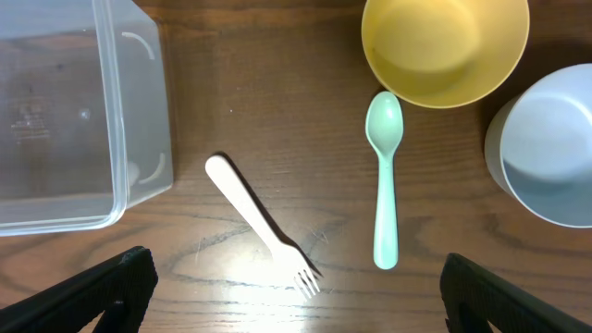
Query: Operator question: how far should I jog the arm left/right and up/down to center on the mint green spoon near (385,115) (cm)?
Result: 8.0 cm to the right, 0.2 cm up
Query: Tell me the gap between the fingertips and the white fork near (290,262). Answer in cm.
Result: 20.0 cm
Query: Along the approach direction, how far is the yellow bowl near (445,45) past the fingertips (cm)?
Result: 21.2 cm
